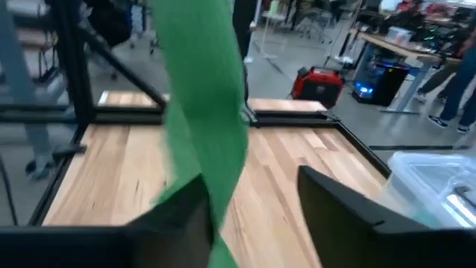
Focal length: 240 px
What's the end-effector-frame vertical offset between the gripper's line and the strip near (204,104)?

up by 3.4cm

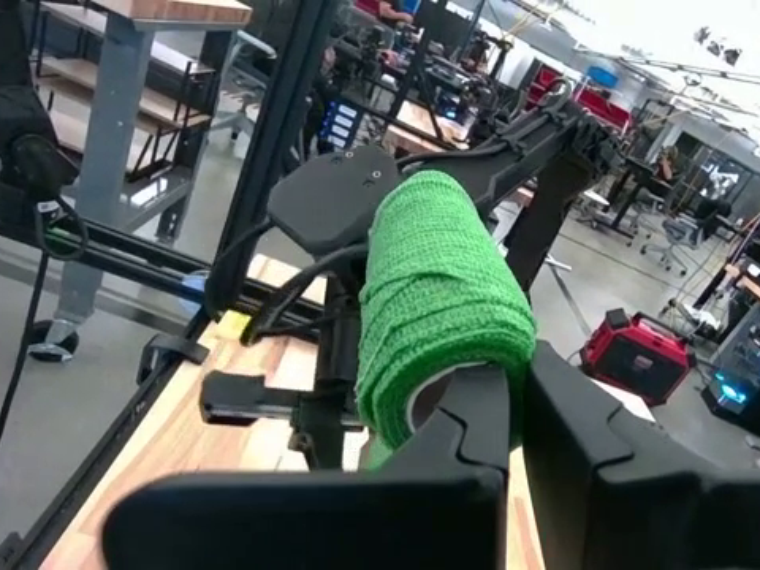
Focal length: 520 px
What's the end-effector-frame vertical offset between the gripper's line and the thick wound roll near (433,285)?

up by 1.8cm

